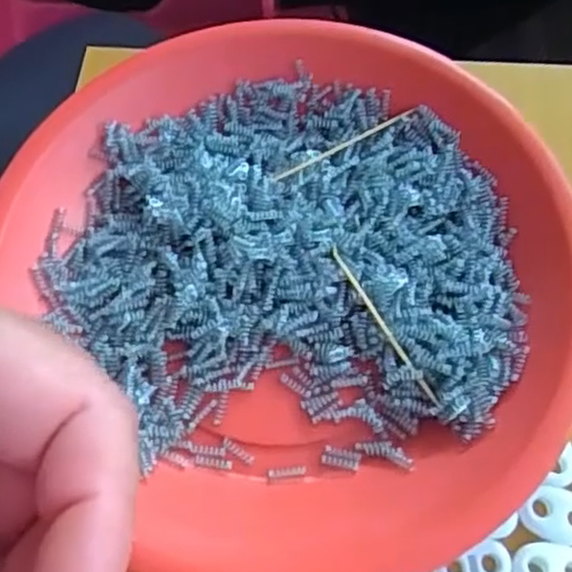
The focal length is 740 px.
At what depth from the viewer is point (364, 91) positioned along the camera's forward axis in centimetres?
27.2

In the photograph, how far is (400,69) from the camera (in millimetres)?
269

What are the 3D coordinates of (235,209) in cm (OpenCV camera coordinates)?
(-1.8, -2.7, 25.8)

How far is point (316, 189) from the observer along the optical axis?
0.261m

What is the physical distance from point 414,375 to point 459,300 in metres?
0.029

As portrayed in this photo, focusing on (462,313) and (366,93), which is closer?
(462,313)

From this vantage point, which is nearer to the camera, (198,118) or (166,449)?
(166,449)

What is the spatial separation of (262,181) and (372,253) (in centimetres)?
4.7

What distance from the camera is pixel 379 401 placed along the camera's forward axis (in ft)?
0.779

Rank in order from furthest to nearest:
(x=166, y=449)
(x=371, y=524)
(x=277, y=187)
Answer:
(x=277, y=187) → (x=166, y=449) → (x=371, y=524)

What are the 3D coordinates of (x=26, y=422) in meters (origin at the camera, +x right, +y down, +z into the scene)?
(-0.043, 0.023, 0.126)

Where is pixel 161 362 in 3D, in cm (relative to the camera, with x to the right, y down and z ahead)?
(-4.0, 2.5, 24.5)

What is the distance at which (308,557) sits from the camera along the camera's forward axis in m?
0.206

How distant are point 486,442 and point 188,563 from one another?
91 millimetres

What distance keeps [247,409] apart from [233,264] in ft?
0.156

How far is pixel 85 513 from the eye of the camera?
120 mm

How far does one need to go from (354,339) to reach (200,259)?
0.058 m

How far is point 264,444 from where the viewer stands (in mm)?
238

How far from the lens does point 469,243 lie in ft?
0.815

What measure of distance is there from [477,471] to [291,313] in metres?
0.075

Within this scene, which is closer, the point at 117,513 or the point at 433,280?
the point at 117,513

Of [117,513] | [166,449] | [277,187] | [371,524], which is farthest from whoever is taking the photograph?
[277,187]

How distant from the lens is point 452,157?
0.261 meters
